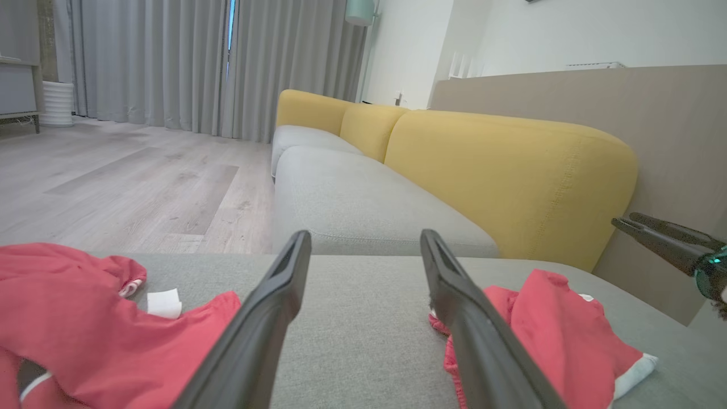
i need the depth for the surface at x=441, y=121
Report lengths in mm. 1199 millimeters
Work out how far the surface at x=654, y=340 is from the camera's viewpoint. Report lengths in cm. 36.5 centimeters
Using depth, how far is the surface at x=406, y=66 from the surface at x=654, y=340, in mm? 2271 millimeters
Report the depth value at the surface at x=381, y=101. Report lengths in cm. 263.5 centimeters
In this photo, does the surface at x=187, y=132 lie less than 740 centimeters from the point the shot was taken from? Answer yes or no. Yes
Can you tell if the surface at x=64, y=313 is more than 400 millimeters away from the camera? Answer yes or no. No
